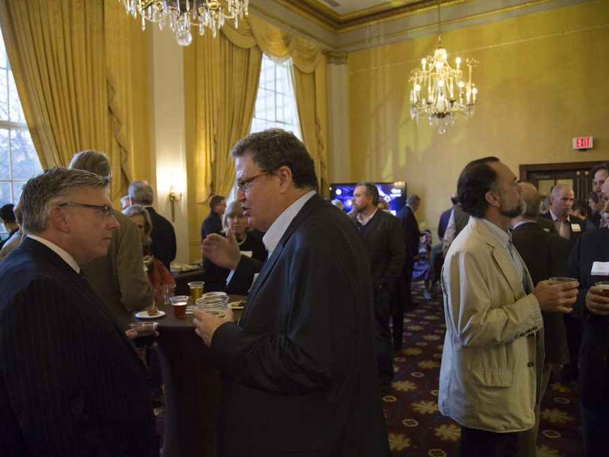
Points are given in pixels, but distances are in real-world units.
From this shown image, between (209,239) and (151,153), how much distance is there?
4919 millimetres

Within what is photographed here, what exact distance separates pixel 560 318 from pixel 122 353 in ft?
6.71

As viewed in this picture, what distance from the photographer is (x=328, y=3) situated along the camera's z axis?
30.3 ft

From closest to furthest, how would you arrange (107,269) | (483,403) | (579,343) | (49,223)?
1. (49,223)
2. (483,403)
3. (107,269)
4. (579,343)

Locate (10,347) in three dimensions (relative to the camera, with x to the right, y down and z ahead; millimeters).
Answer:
(-754, 306, 1111)

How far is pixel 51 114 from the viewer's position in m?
5.25

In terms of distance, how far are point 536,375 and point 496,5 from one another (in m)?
8.70

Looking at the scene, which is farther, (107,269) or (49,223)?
(107,269)

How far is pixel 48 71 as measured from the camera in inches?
205

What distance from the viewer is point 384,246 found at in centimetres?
391

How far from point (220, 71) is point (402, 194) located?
4.49m

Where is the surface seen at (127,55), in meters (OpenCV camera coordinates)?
(-2.43, -2.36, 5.94)

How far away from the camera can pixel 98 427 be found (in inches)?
50.5

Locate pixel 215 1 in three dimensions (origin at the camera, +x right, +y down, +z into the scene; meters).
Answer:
(-0.92, -2.34, 4.47)

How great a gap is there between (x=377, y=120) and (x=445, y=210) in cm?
254

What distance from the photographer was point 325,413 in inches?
45.8

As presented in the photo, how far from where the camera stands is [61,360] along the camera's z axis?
1158 mm

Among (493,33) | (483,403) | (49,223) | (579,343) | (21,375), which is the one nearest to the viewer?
(21,375)

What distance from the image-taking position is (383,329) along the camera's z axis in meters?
3.64

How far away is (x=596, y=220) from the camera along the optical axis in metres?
6.77

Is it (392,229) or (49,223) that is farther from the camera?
(392,229)

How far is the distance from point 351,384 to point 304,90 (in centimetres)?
881

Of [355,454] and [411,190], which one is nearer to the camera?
[355,454]
